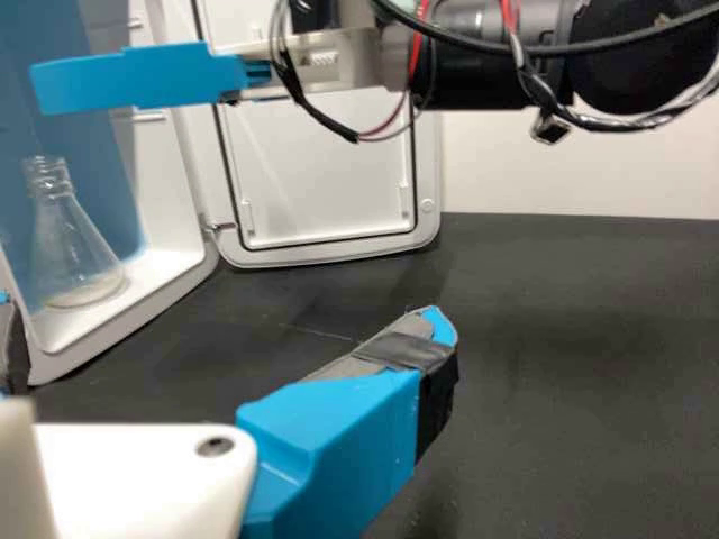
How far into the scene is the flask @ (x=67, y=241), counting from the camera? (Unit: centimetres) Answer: It's 46.7 centimetres away.
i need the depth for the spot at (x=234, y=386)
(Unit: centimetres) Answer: Its depth is about 39.0 centimetres.
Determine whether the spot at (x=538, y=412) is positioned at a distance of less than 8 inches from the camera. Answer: No.
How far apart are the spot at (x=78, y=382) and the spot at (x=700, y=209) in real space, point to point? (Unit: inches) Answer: Around 27.6 inches.
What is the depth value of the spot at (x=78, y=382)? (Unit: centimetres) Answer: I'd estimate 41.4 centimetres.
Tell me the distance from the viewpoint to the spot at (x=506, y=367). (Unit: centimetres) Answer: Looks like 38.1 centimetres.
